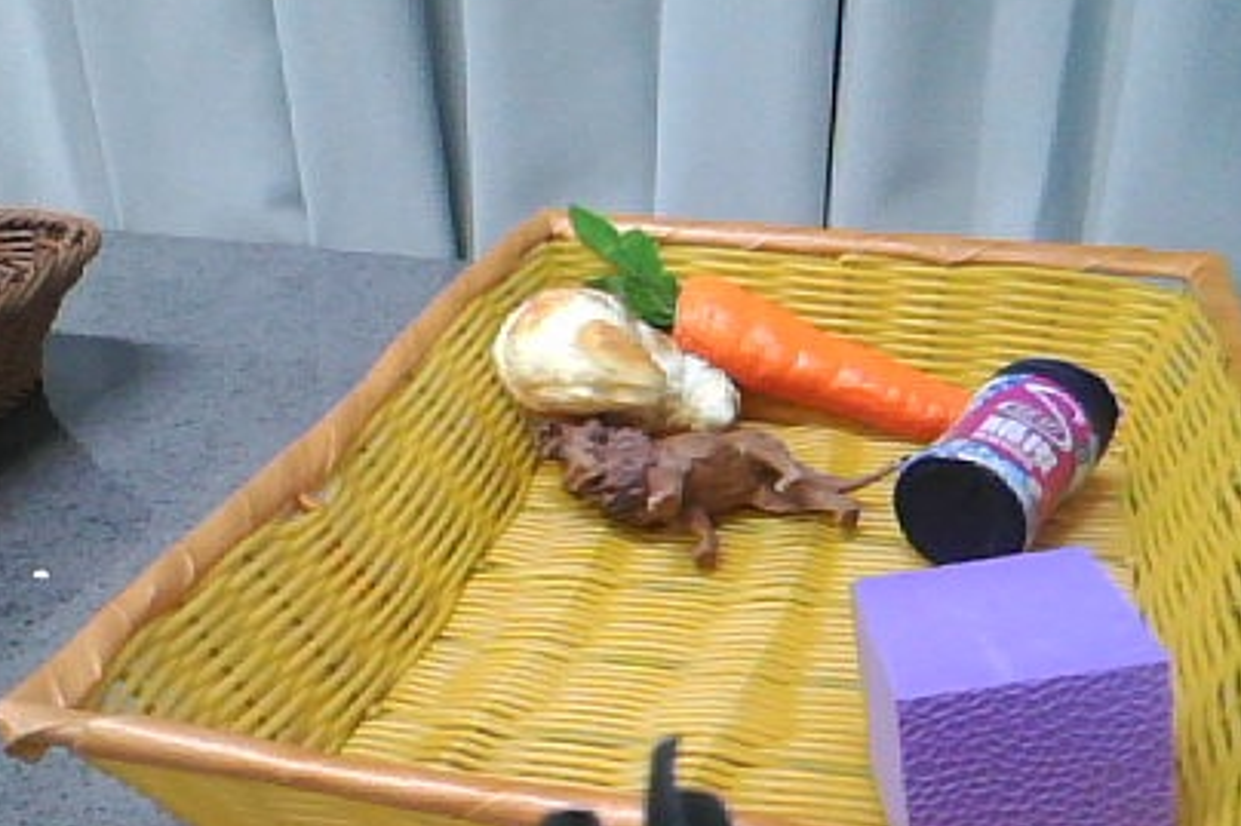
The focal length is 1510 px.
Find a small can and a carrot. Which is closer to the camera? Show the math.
Small can: at (975, 495), depth ≈ 48.8 cm
Carrot: at (784, 357), depth ≈ 58.7 cm
Depths: 48.8 < 58.7
Answer: small can
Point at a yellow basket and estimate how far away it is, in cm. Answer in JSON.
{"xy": [403, 655], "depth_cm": 45.6}
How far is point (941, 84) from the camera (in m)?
0.70
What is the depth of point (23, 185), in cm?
86.3
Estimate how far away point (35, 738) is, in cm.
31.8
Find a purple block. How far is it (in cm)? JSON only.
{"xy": [1018, 680], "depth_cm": 32.9}
